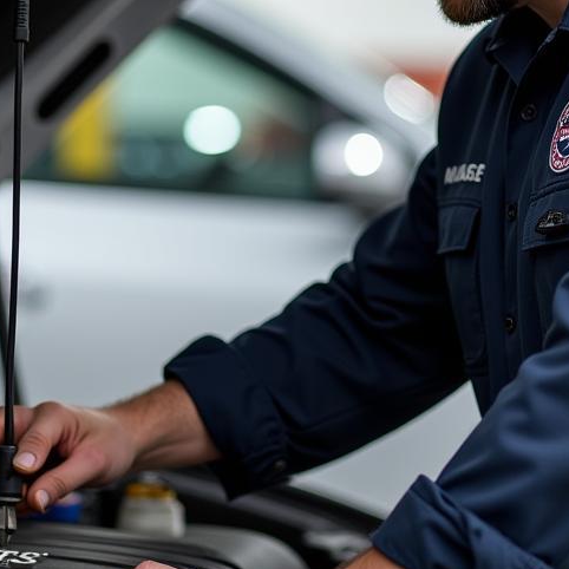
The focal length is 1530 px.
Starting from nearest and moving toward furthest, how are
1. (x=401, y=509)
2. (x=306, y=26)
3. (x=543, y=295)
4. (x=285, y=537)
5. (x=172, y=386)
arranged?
(x=401, y=509) < (x=543, y=295) < (x=172, y=386) < (x=285, y=537) < (x=306, y=26)

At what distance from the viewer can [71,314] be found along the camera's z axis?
352cm

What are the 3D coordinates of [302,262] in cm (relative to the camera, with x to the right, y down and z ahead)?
(4, -5, 354)

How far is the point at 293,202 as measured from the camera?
3.74 meters

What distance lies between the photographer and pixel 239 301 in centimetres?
345

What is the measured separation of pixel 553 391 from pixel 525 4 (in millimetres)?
553

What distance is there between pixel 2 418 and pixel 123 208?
2104 millimetres

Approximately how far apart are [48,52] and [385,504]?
5.15ft

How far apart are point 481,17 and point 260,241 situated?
7.05ft

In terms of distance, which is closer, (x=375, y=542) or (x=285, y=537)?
(x=375, y=542)

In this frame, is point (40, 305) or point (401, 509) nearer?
point (401, 509)

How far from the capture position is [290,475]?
185 cm

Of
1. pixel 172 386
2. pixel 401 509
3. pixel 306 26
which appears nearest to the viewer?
pixel 401 509

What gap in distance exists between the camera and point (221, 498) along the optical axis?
2214mm

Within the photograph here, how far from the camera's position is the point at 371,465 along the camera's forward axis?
3291mm

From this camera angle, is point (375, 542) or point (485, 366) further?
point (485, 366)

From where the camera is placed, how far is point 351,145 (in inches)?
137

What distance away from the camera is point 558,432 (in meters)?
1.12

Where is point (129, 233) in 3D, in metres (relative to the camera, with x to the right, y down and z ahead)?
(-0.37, -0.12, 3.69)

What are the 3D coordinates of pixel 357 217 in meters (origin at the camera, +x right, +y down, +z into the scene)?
(0.17, -0.16, 3.62)

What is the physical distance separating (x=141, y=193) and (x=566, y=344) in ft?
8.97

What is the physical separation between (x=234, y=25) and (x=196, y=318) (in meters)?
0.71

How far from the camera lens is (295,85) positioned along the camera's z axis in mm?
3600
